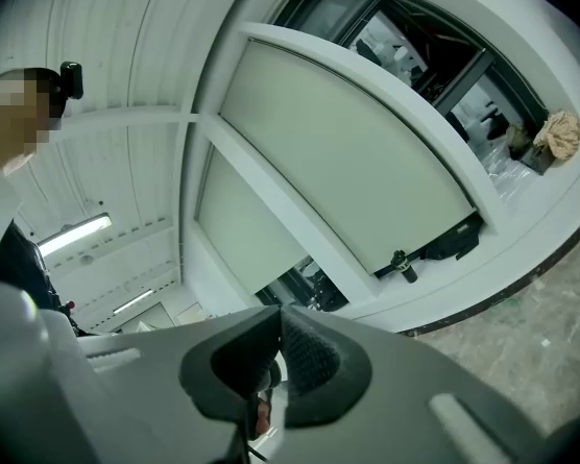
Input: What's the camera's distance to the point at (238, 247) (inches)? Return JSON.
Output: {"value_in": 73}
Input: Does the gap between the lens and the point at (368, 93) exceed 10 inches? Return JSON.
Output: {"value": true}
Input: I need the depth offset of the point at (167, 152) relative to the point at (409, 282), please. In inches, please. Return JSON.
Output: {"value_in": 26}
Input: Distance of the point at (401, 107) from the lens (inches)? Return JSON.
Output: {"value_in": 19}
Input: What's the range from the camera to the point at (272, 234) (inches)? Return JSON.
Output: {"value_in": 55}
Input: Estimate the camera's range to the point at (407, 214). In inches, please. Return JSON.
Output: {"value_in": 28}
